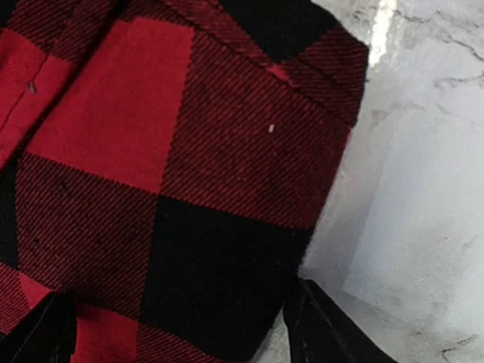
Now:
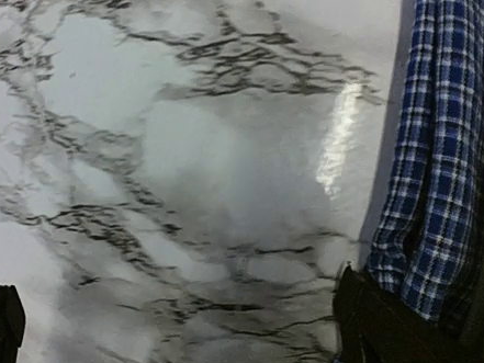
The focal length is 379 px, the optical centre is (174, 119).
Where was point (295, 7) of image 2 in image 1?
out of view
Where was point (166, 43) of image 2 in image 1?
out of view
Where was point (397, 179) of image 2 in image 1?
on the gripper
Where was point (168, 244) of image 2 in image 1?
out of view
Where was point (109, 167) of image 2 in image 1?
out of view
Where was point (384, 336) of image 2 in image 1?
on the gripper
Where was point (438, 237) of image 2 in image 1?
on the gripper
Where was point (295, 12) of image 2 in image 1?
out of view
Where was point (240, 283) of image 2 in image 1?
out of view
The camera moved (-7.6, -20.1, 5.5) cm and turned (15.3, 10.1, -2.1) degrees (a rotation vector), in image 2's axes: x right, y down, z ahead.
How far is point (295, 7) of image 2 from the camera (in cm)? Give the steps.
Same point in image 1: out of view, so can't triangulate
Depth by eye ~ 12.1 cm
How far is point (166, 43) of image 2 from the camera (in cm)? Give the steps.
Same point in image 1: out of view, so can't triangulate
Depth by eye ~ 13.3 cm
